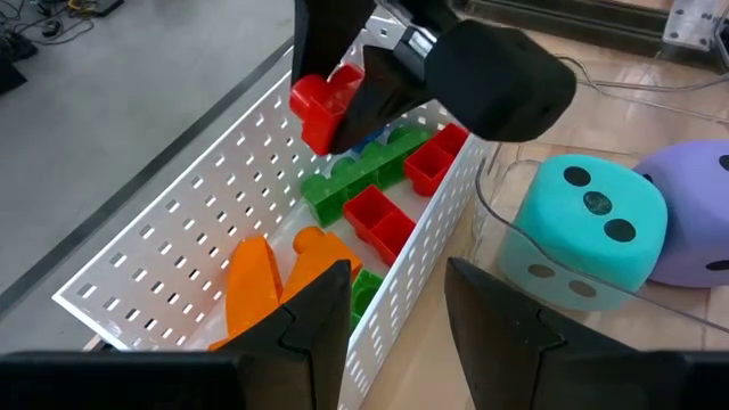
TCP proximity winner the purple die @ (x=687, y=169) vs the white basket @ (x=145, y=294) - the white basket
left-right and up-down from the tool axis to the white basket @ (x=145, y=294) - left by 147mm, down by 70mm
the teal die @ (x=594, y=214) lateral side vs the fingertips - right
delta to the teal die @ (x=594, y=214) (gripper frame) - right by 129mm, down by 25mm, forward by 116mm
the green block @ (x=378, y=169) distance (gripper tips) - 222mm
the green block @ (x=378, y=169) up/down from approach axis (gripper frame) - down by 23mm
